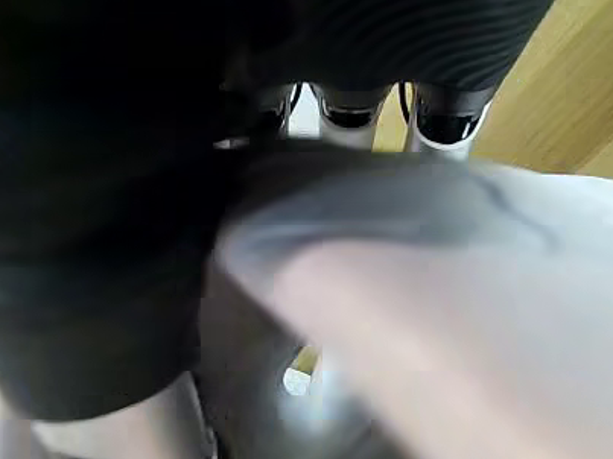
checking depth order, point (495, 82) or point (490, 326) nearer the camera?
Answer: point (490, 326)
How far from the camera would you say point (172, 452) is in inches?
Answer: 2.7in
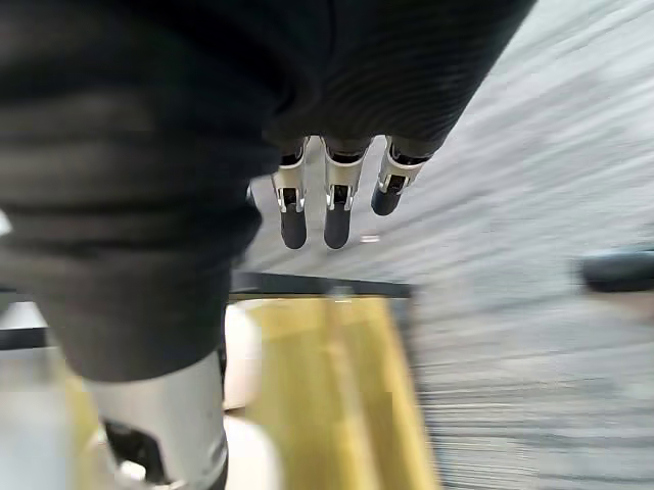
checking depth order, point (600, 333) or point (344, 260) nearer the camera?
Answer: point (600, 333)
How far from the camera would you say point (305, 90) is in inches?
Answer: 2.3in
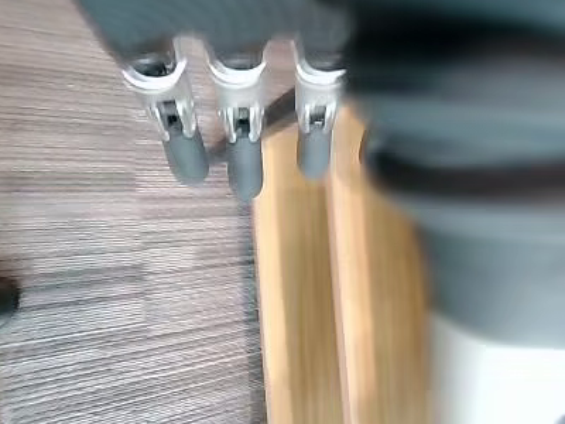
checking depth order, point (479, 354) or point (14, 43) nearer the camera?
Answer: point (479, 354)
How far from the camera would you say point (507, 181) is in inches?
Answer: 2.5in
